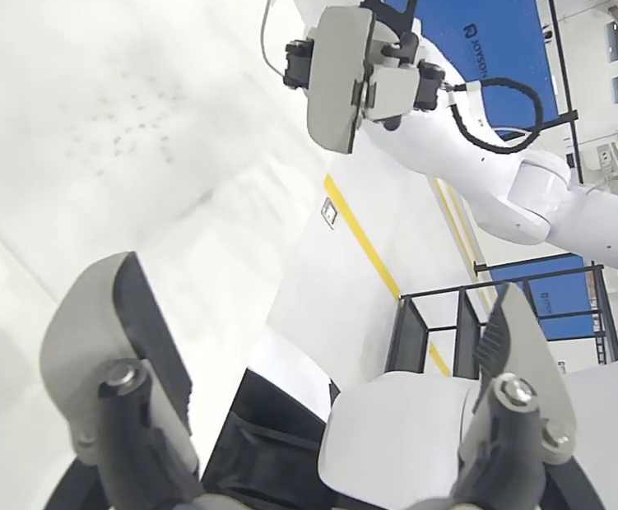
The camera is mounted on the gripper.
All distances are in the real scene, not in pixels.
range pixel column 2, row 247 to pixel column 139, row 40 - 21.6 centimetres
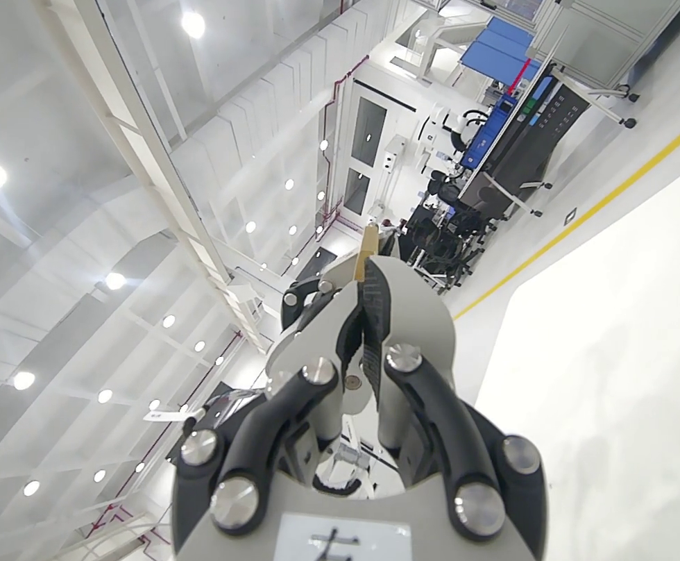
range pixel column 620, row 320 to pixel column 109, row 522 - 779.3 centimetres
